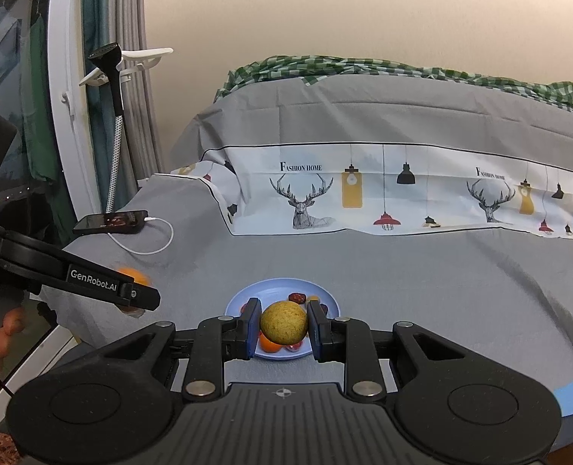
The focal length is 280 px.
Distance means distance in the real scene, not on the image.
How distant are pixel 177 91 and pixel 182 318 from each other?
983mm

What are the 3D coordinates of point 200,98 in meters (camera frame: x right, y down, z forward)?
(-0.346, -0.545, 1.025)

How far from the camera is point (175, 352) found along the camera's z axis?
8.4cm

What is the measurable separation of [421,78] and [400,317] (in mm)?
727

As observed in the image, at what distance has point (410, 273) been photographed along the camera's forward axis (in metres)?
0.58

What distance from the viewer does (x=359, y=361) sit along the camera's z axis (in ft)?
0.23

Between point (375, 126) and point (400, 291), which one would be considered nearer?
point (400, 291)

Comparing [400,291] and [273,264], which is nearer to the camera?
[400,291]

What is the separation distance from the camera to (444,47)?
73.2 cm

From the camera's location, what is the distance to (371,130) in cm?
77.1

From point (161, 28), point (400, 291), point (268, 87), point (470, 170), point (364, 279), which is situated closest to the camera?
point (400, 291)

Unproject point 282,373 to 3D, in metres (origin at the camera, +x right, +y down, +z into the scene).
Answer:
(-0.005, 0.208, 0.383)

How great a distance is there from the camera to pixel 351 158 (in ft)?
2.65

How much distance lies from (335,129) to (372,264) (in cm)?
42.0

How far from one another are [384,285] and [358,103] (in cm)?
54.0

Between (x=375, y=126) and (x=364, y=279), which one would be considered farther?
(x=375, y=126)

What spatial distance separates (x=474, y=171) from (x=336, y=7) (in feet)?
2.40

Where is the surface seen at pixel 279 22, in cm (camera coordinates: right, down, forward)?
(-2.6, -77.1, 83.0)

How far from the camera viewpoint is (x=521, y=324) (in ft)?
1.25

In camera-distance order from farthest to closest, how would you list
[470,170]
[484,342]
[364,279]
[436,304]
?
[470,170], [364,279], [436,304], [484,342]

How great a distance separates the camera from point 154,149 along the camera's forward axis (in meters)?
1.13

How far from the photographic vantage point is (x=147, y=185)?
702 millimetres

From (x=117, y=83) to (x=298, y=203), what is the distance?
28.93 inches
